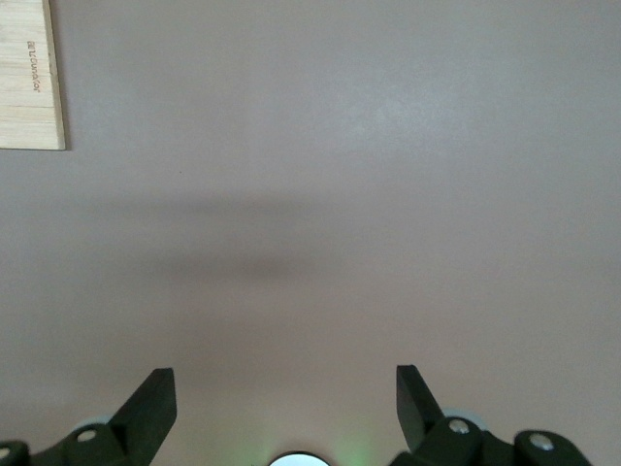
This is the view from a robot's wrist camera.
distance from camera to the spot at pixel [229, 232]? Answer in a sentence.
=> The spot at pixel [229, 232] is at a depth of 618 mm.
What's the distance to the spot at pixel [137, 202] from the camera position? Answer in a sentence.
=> The distance between the camera and the spot at pixel [137, 202] comes out to 613 mm.
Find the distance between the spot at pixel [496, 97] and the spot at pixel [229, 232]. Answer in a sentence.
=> The spot at pixel [496, 97] and the spot at pixel [229, 232] sit about 462 mm from each other.
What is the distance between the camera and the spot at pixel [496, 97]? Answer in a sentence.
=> The z-distance from the camera to the spot at pixel [496, 97] is 557 mm.
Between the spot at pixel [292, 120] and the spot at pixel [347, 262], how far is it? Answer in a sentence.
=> Measured point to point, the spot at pixel [347, 262] and the spot at pixel [292, 120] are 242 mm apart.
